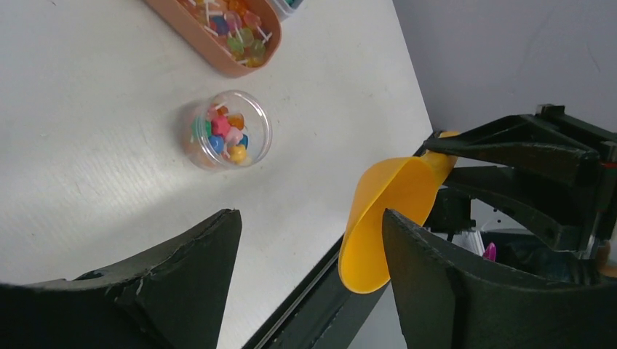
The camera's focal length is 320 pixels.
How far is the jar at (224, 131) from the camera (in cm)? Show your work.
Actual span ≈ 8.2 cm
Edge pixels: (209, 100), (242, 168)
Span in pixels = √((242 − 209)² + (168 − 100)²) = 76 px
Distance from the camera = focal length × actual span / span in pixels = 320 × 8.2 / 76 = 34.5 cm
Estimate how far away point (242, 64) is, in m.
0.375
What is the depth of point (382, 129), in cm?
62.5
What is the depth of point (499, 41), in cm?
66.5
